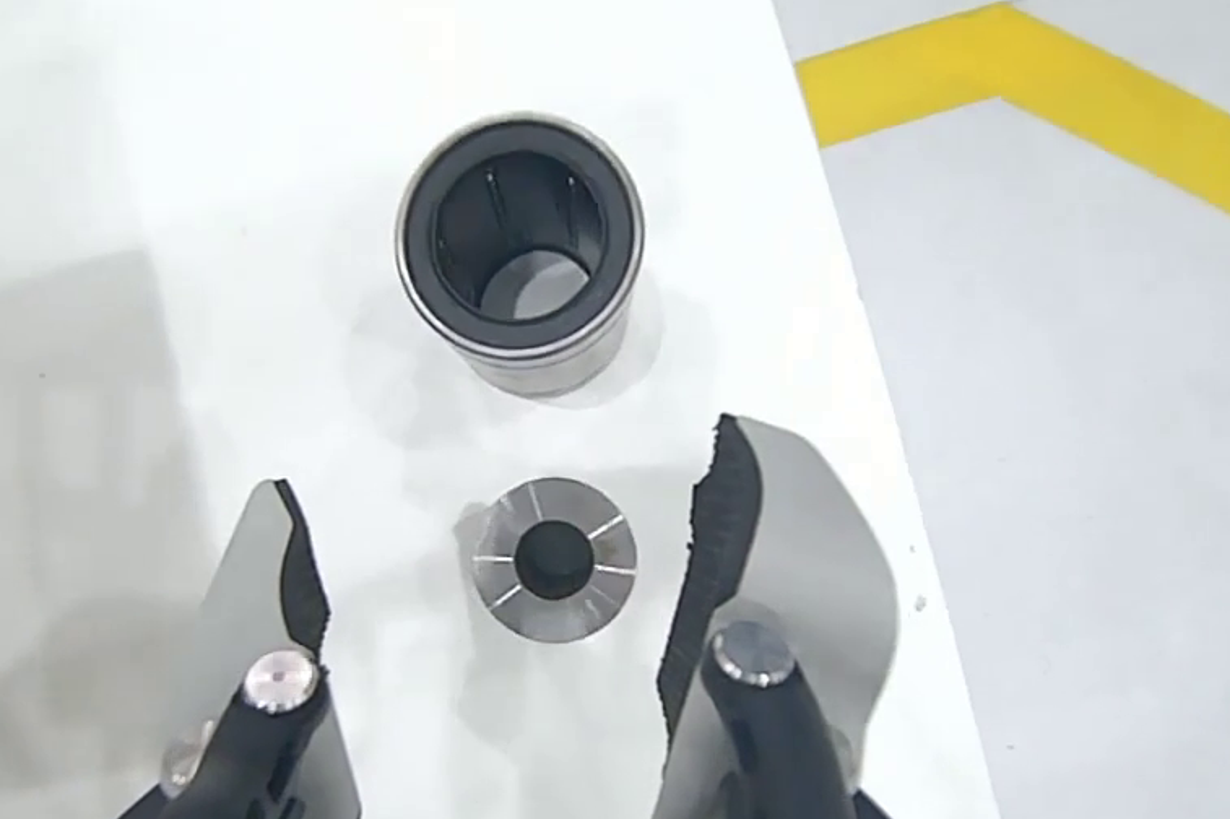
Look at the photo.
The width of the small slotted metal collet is 37 millimeters.
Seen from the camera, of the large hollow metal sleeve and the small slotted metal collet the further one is the large hollow metal sleeve.
